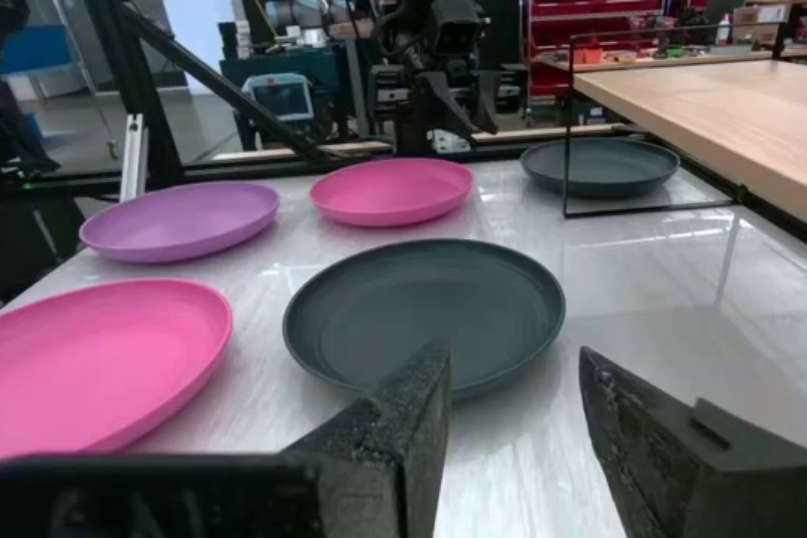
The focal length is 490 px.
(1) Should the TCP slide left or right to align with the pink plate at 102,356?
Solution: left
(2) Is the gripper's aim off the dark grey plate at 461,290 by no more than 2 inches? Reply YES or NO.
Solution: NO
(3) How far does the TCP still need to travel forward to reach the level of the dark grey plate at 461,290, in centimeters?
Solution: 26.0
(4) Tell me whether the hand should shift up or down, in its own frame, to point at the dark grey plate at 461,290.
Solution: down
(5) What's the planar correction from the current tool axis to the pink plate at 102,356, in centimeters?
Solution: left 25.7, down 11.4
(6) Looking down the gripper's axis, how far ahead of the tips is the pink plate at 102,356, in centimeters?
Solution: 19.2
